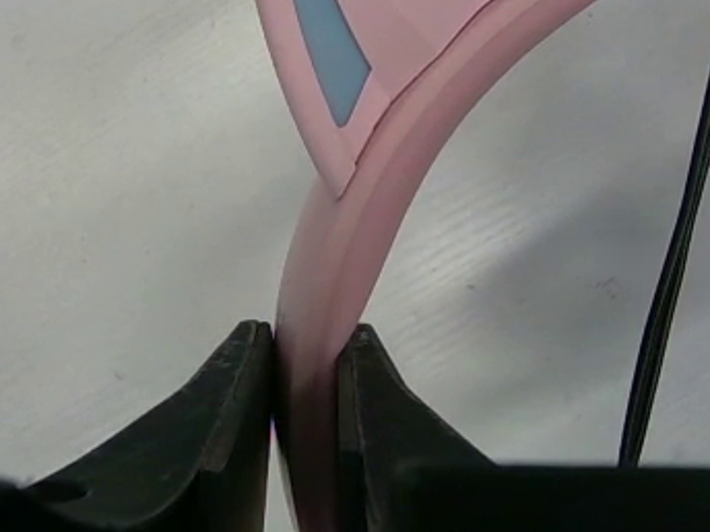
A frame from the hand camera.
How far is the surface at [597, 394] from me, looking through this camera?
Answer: 32.3 centimeters
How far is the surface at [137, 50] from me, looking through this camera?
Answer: 28.1 centimeters
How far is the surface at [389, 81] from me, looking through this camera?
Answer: 12.1 centimeters
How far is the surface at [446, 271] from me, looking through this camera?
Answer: 30.8 centimeters
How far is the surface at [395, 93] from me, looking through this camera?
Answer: 12.1 centimeters
